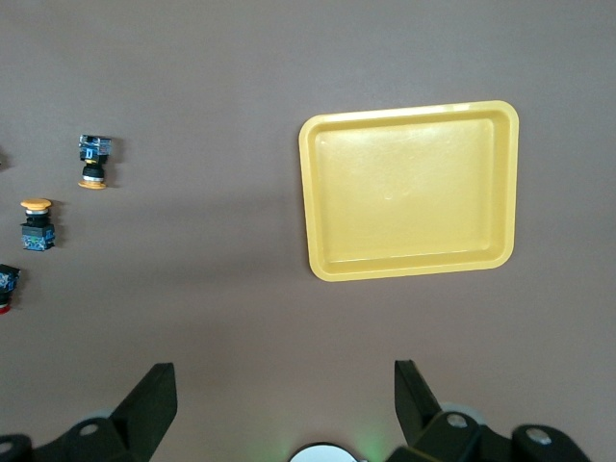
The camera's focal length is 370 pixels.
* **range to the yellow tray @ 410,190:** 0.604 meters.
* **viewer distance to point 402,31:** 0.550 meters.
* **camera depth of point 73,443:** 0.098 meters.
